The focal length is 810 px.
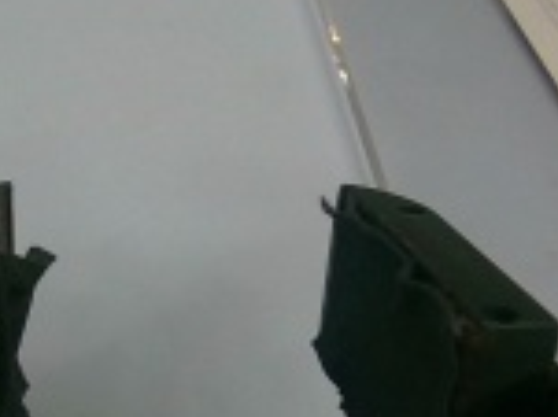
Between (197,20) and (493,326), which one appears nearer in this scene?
(493,326)

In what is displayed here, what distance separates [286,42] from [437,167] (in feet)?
0.177

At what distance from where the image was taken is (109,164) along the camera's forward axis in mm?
187

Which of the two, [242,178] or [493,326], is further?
[242,178]

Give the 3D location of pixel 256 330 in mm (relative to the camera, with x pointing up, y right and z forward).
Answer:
(-25, -5, 167)

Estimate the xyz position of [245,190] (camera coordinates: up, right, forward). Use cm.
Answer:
(0.4, -0.8, 19.0)

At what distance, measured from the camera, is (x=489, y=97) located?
225mm

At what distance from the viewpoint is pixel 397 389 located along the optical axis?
87 mm

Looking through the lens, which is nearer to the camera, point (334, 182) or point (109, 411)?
point (109, 411)

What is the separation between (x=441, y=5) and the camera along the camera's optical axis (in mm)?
247

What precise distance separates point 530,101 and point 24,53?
133 millimetres

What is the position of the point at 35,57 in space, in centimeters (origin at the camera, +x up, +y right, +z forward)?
(4.0, -6.4, 20.6)

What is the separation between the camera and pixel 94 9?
221 millimetres

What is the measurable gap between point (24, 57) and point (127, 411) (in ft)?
0.340

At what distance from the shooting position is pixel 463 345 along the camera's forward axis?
77 millimetres

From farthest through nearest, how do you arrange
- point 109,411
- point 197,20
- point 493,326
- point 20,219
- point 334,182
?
point 197,20, point 334,182, point 20,219, point 109,411, point 493,326

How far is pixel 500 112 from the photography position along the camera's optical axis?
8.74 inches

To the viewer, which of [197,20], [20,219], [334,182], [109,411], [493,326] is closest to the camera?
[493,326]

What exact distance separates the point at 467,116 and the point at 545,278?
0.049 meters

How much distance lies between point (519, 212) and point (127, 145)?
92 millimetres

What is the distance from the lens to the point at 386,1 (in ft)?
0.801

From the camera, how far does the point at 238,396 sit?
0.157 meters

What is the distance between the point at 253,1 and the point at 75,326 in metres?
0.116
